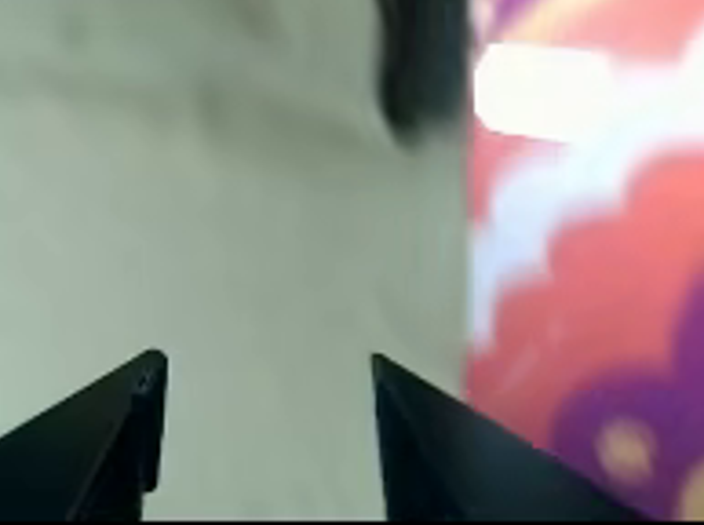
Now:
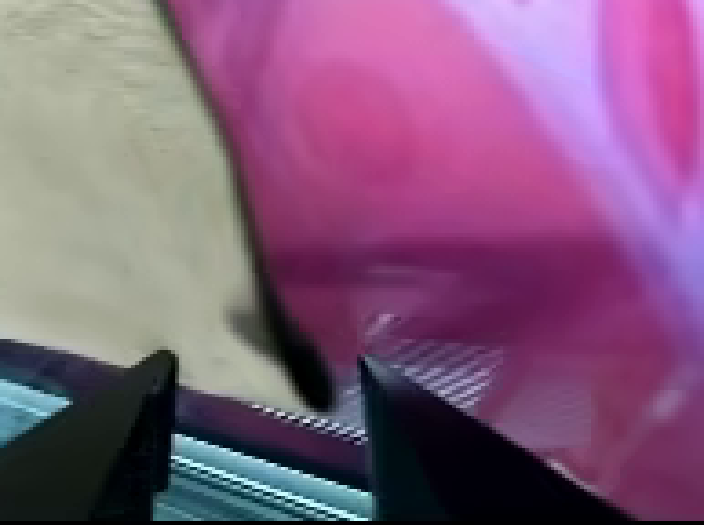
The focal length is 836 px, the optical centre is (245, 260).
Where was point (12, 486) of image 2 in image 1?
on the gripper
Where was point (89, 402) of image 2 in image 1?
on the gripper
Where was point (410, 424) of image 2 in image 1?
on the gripper
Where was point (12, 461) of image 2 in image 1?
on the gripper
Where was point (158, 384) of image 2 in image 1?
on the gripper
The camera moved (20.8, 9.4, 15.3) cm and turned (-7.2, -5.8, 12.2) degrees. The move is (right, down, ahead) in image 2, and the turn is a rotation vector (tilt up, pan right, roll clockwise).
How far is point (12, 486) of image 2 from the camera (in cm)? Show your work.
Same point in image 1: it moves with the camera, so can't triangulate
Depth ≈ 10.6 cm
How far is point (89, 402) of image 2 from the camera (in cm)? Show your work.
Same point in image 1: it moves with the camera, so can't triangulate
Depth ≈ 13.5 cm
